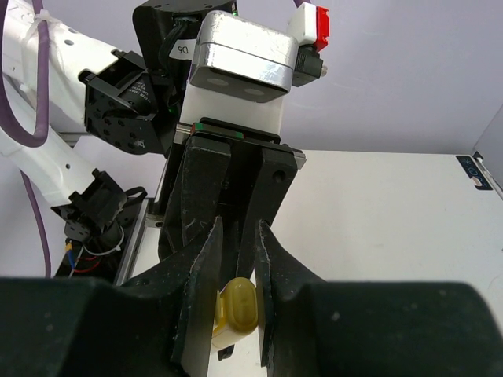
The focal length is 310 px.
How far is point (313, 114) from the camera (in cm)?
70.4
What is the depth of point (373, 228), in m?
0.549
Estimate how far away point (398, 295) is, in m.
0.033
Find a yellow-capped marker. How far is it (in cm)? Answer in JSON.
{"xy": [236, 313], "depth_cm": 11.6}
